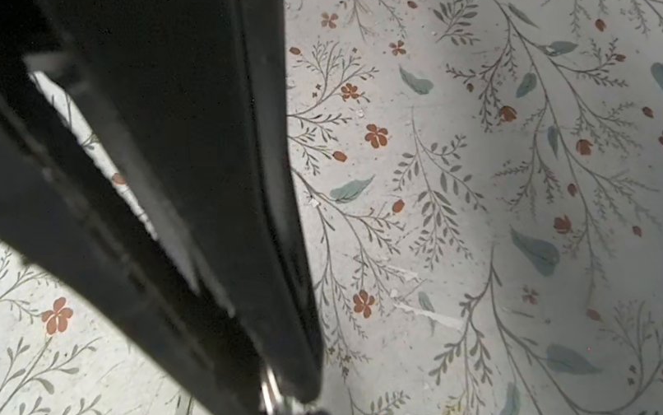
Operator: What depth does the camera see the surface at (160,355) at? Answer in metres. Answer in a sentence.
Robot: Relative to the camera, the surface at (160,355) sits at a depth of 0.076m.
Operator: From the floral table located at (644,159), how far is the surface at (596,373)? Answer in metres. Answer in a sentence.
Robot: distance from the floral table located at (644,159) to the surface at (596,373) is roughly 0.138m
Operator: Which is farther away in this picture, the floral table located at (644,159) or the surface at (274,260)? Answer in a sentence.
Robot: Checking the floral table located at (644,159) against the surface at (274,260), the farther from the camera turns out to be the floral table located at (644,159).
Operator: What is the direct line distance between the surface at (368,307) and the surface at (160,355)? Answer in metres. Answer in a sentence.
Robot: The straight-line distance between the surface at (368,307) and the surface at (160,355) is 0.279m.
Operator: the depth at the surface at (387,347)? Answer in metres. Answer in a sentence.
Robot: Along the camera's viewing axis, the surface at (387,347) is 0.344m out.
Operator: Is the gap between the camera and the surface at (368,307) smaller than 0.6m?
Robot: Yes.
